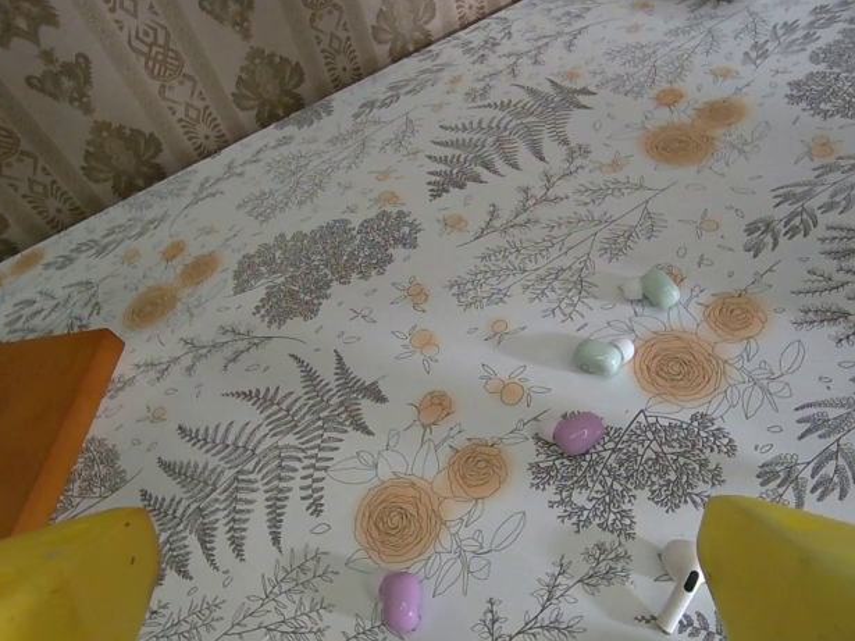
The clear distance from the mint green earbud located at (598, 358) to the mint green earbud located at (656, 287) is 3 centimeters.
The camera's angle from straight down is 41°.
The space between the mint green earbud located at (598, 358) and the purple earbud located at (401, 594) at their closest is 12 centimeters.
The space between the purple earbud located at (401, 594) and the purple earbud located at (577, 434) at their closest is 8 centimeters.
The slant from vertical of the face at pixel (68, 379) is 88°.
